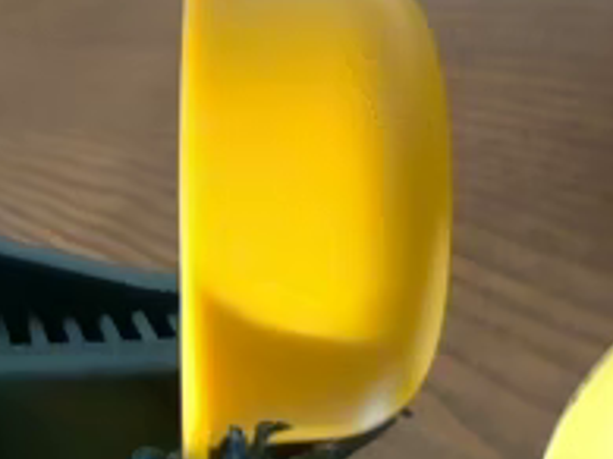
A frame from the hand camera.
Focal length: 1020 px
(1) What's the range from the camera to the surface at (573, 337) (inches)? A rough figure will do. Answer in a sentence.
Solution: From where the picture was taken, the surface at (573, 337) is about 13 inches away.
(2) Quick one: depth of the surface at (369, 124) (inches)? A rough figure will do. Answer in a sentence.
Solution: Seen from the camera, the surface at (369, 124) lies at a depth of 4 inches.
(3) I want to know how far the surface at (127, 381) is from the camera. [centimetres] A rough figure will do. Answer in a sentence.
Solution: The distance from the camera to the surface at (127, 381) is 12 centimetres.
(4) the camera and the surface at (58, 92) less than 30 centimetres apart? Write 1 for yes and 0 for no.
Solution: 0
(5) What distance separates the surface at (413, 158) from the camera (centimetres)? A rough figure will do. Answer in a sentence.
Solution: The surface at (413, 158) is at a depth of 11 centimetres.
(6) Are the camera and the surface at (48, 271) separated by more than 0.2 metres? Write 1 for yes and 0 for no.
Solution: 0
